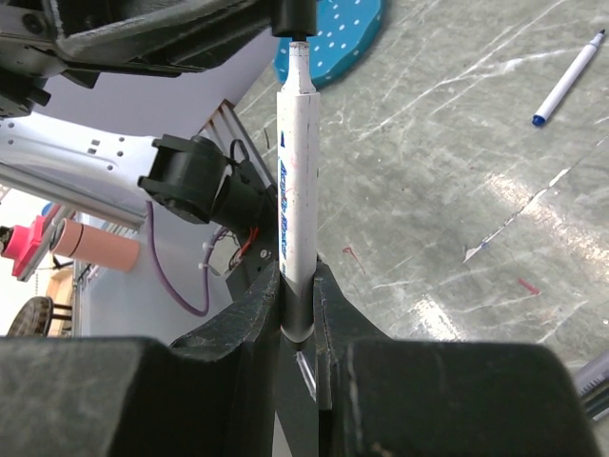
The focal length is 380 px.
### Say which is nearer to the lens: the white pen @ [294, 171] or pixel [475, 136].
The white pen @ [294, 171]

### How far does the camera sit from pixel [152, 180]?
39.3 centimetres

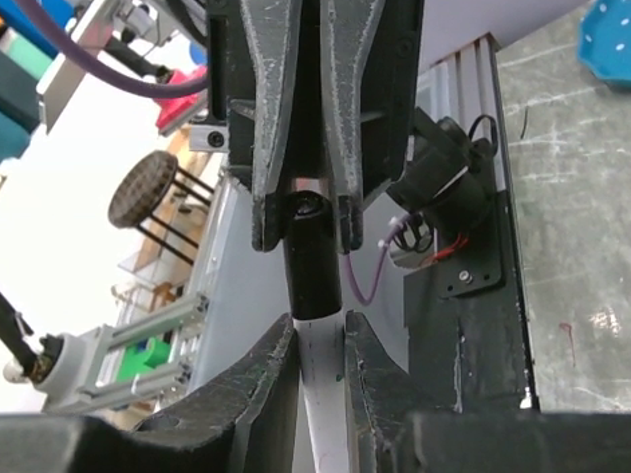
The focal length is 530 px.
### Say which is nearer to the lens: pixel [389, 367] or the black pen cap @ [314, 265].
Pixel [389, 367]

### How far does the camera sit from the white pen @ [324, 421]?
13.3 centimetres

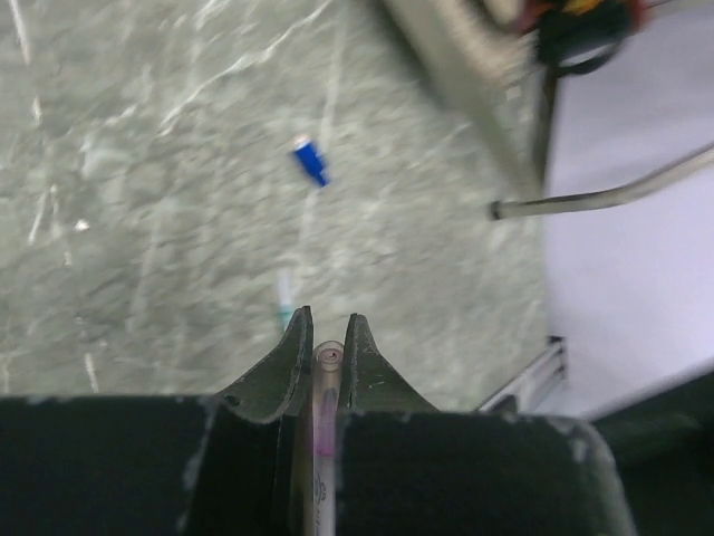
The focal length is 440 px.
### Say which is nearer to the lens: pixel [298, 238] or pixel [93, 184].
Pixel [93, 184]

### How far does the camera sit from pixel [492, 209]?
52.0 centimetres

